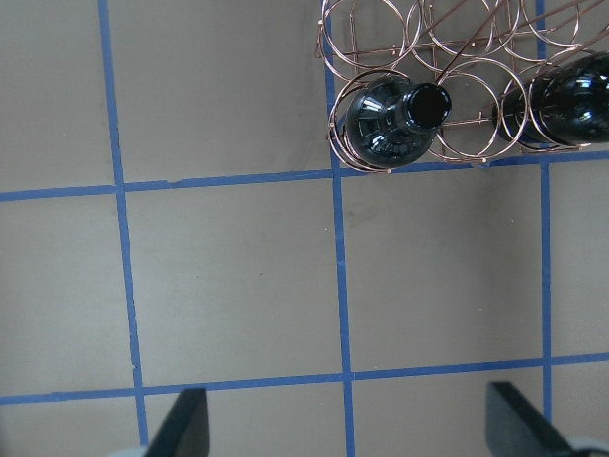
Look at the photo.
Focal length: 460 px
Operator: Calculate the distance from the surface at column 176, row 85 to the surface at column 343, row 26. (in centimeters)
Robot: 19.5cm
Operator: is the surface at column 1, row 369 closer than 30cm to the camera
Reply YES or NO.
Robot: NO
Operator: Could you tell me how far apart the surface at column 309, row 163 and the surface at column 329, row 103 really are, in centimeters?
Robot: 7.0cm
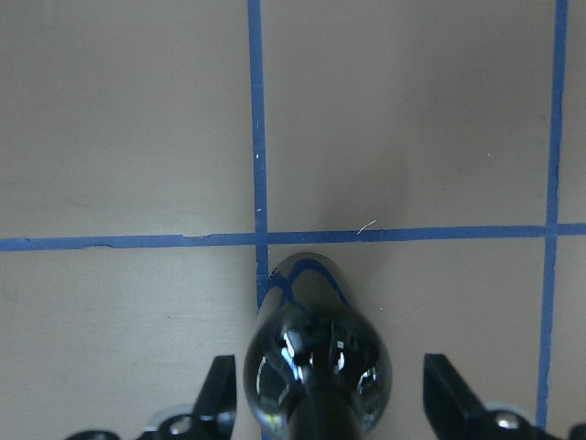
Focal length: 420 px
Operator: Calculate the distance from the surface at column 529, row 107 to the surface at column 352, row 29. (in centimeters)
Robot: 15.7cm
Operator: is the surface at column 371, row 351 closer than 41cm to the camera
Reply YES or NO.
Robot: YES
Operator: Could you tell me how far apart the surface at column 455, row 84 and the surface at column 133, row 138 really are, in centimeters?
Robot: 26.2cm
